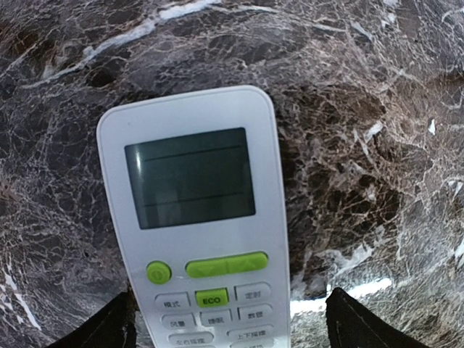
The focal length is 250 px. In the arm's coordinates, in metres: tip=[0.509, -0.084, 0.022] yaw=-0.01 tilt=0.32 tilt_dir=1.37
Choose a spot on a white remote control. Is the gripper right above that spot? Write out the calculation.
White remote control: pixel (196, 217)
Spot straight below the gripper: (231, 306)
Error right in the picture ≈ -0.012 m
Error up in the picture ≈ 0.043 m
Picture right, in the arm's axes = (cos(yaw), sin(yaw)) = (cos(-0.01), sin(-0.01)) = (1.000, -0.010)
Picture up, in the arm's axes = (-sin(yaw), cos(yaw)) = (0.010, 1.000)
Move = error right × picture right + error up × picture up = -0.012 × (1.000, -0.010) + 0.043 × (0.010, 1.000) = (-0.012, 0.043) m
Goal = tip + move = (0.509, -0.084) + (-0.012, 0.043) = (0.497, -0.041) m
Distance to move = √((-0.012)² + 0.043²) = 0.045 m
Lined up (within 0.02 m)? 0.045 ≥ 0.02, so no
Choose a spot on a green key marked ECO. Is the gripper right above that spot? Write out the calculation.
Green key marked ECO: pixel (211, 299)
Spot straight below the gripper: (231, 306)
Error right in the picture ≈ -0.008 m
Error up in the picture ≈ 0.012 m
Picture right, in the arm's axes = (cos(yaw), sin(yaw)) = (cos(-0.01), sin(-0.01)) = (1.000, -0.010)
Picture up, in the arm's axes = (-sin(yaw), cos(yaw)) = (0.010, 1.000)
Move = error right × picture right + error up × picture up = -0.008 × (1.000, -0.010) + 0.012 × (0.010, 1.000) = (-0.008, 0.012) m
Goal = tip + move = (0.509, -0.084) + (-0.008, 0.012) = (0.501, -0.072) m
Distance to move = √((-0.008)² + 0.012²) = 0.014 m
Lined up (within 0.02 m)? 0.014 < 0.02, so yes
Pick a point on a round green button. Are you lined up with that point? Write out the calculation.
Round green button: pixel (159, 272)
Spot straight below the gripper: (231, 306)
Error right in the picture ≈ -0.025 m
Error up in the picture ≈ 0.023 m
Picture right, in the arm's axes = (cos(yaw), sin(yaw)) = (cos(-0.01), sin(-0.01)) = (1.000, -0.010)
Picture up, in the arm's axes = (-sin(yaw), cos(yaw)) = (0.010, 1.000)
Move = error right × picture right + error up × picture up = -0.025 × (1.000, -0.010) + 0.023 × (0.010, 1.000) = (-0.025, 0.023) m
Goal = tip + move = (0.509, -0.084) + (-0.025, 0.023) = (0.484, -0.061) m
Distance to move = √((-0.025)² + 0.023²) = 0.034 m
Lined up (within 0.02 m)? 0.034 ≥ 0.02, so no
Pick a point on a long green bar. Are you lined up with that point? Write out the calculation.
Long green bar: pixel (226, 264)
Spot straight below the gripper: (231, 306)
Error right in the picture ≈ -0.003 m
Error up in the picture ≈ 0.026 m
Picture right, in the arm's axes = (cos(yaw), sin(yaw)) = (cos(-0.01), sin(-0.01)) = (1.000, -0.010)
Picture up, in the arm's axes = (-sin(yaw), cos(yaw)) = (0.010, 1.000)
Move = error right × picture right + error up × picture up = -0.003 × (1.000, -0.010) + 0.026 × (0.010, 1.000) = (-0.003, 0.026) m
Goal = tip + move = (0.509, -0.084) + (-0.003, 0.026) = (0.506, -0.058) m
Distance to move = √((-0.003)² + 0.026²) = 0.026 m
Lined up (within 0.02 m)? 0.026 ≥ 0.02, so no
